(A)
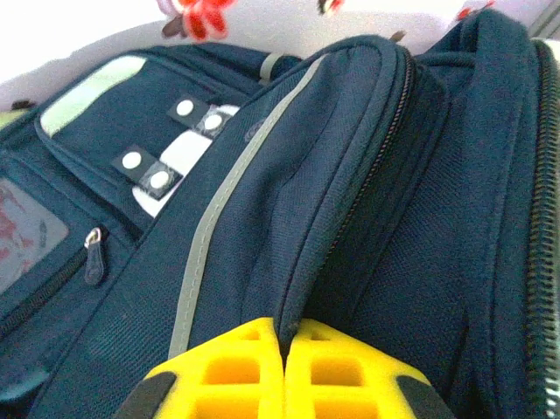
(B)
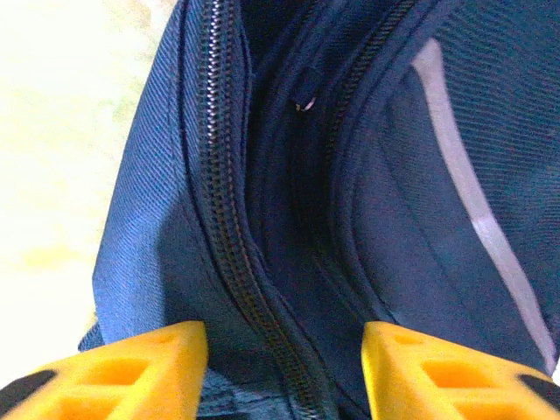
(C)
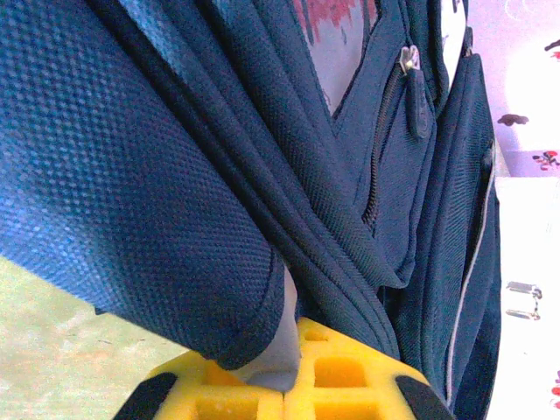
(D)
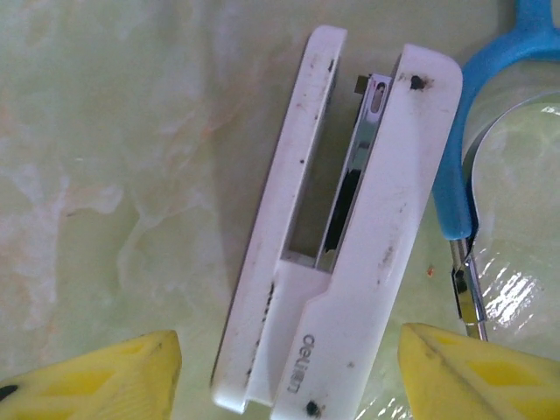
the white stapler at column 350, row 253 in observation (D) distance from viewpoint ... 8.1 centimeters
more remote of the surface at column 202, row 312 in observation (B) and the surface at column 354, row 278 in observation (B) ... the surface at column 354, row 278 in observation (B)
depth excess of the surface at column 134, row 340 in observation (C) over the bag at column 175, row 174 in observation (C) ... 9.8 centimeters
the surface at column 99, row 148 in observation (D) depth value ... 12.1 centimeters
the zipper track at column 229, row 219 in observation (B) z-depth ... 7.7 centimeters
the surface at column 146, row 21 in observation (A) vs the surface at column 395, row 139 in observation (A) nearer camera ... the surface at column 395, row 139 in observation (A)
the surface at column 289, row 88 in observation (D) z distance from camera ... 11.2 centimeters
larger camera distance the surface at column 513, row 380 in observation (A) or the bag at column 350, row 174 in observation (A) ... the bag at column 350, row 174 in observation (A)
